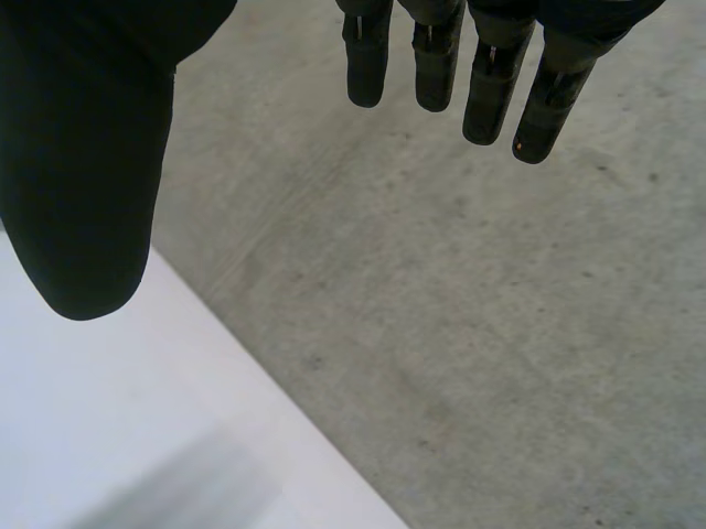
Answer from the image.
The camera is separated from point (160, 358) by 21.2in.
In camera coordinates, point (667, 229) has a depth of 22.4in.
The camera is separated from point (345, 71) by 26.8in.
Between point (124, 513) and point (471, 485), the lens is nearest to point (124, 513).
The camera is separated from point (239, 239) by 28.4in.
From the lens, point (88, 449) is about 14.8in away.
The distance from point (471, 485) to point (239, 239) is 20.4in.
